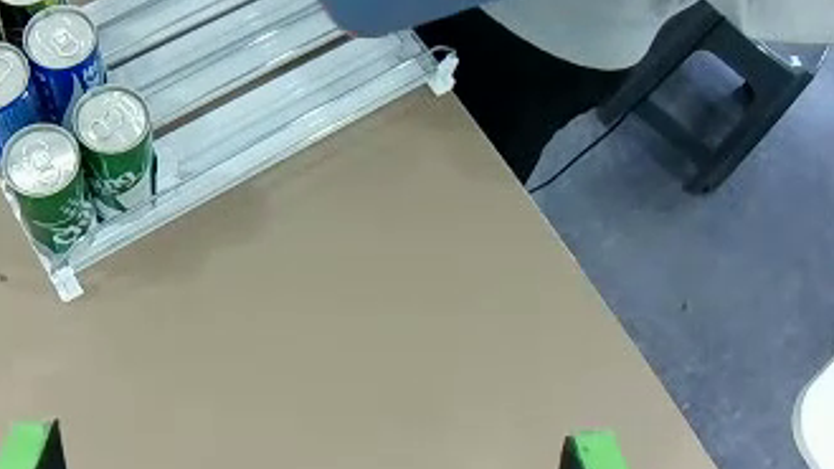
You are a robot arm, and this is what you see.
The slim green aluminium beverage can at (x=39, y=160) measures 5 centimetres across.
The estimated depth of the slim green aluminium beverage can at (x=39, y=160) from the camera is 58 centimetres.
